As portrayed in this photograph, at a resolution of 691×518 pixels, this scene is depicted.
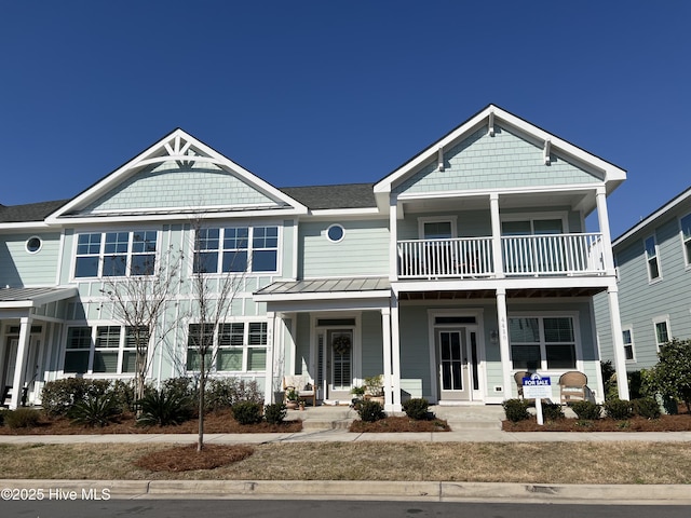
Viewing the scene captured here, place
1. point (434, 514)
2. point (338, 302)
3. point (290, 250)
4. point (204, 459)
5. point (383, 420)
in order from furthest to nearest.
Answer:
1. point (290, 250)
2. point (338, 302)
3. point (383, 420)
4. point (204, 459)
5. point (434, 514)

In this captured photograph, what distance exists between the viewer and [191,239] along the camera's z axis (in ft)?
53.8

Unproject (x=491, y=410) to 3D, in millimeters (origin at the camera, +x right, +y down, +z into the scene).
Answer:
(3672, 3808, 12633)

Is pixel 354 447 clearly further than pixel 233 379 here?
No

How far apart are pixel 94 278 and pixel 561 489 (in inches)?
600

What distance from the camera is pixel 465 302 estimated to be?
15.2 meters

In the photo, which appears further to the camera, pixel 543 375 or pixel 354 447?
pixel 543 375

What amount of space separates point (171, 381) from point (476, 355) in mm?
9081

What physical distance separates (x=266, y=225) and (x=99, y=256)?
5738 millimetres

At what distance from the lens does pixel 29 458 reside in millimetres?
8898

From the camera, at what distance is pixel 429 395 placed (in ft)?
48.3

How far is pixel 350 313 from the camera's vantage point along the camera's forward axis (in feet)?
50.8

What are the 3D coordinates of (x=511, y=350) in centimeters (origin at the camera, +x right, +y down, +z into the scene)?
(487, 268, 1477)

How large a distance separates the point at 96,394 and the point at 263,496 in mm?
9207

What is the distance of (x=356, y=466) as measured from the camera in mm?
7613

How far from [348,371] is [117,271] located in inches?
327

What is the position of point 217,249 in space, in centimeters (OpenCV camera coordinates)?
(-419, -30, 1648)

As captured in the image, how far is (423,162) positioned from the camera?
14.6 m

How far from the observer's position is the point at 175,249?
16719mm

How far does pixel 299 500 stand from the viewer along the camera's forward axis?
21.3 feet

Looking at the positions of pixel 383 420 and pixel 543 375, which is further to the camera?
pixel 543 375

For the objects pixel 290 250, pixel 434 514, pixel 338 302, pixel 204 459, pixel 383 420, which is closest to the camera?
pixel 434 514

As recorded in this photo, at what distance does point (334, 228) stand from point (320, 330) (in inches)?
134
